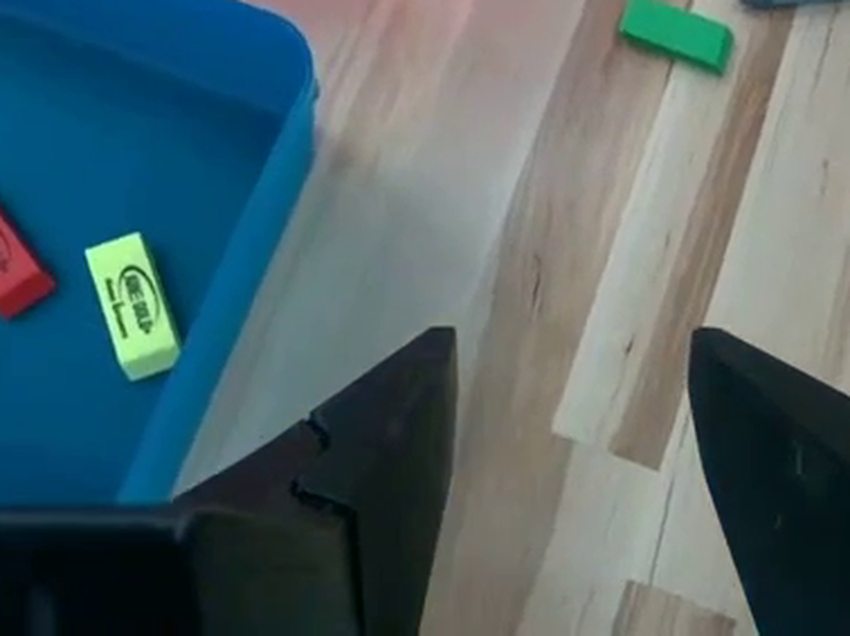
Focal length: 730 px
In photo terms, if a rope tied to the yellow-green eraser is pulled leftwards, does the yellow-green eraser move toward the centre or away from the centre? Away from the centre.
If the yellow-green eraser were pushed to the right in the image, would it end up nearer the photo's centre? Yes.
